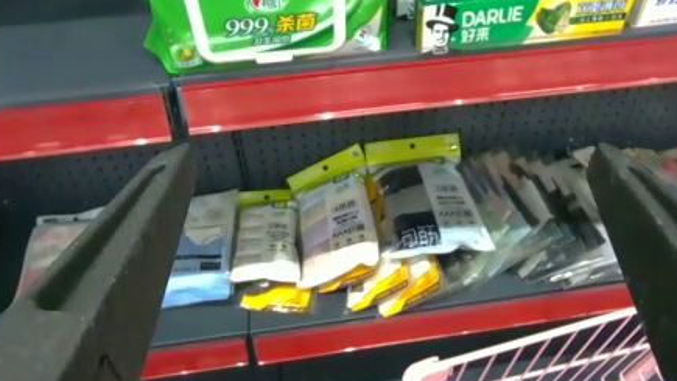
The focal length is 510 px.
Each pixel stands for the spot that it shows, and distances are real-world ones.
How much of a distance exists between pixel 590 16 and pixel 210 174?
0.620 m

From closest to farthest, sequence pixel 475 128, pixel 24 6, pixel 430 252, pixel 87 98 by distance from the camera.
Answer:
pixel 87 98, pixel 24 6, pixel 430 252, pixel 475 128

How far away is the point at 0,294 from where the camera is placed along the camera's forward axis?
2.567 feet

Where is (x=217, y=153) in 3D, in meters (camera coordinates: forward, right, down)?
(0.840, -0.198, -0.061)

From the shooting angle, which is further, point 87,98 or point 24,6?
point 24,6

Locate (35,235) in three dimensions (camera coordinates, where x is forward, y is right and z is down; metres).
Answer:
(0.800, -0.469, 0.070)

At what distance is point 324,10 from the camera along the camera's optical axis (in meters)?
0.383

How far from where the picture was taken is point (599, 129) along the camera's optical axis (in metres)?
0.960

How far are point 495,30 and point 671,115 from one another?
0.744m

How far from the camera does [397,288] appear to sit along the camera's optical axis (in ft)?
2.380

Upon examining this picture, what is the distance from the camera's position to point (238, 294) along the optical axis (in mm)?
763

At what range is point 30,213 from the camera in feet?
2.900

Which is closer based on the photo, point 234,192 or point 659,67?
point 659,67

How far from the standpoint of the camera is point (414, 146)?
0.873m

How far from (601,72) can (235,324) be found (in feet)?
1.832

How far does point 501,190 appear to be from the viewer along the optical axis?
858 millimetres

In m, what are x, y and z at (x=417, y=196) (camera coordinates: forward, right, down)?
(0.781, 0.121, 0.010)

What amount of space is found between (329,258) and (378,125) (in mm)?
255

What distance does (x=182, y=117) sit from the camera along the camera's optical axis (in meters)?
0.418

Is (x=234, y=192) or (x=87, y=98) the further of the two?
(x=234, y=192)

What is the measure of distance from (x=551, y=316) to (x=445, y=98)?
0.496 metres

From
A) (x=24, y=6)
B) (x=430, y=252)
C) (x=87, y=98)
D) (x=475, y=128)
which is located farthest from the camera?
(x=475, y=128)

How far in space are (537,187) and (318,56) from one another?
59.6 cm
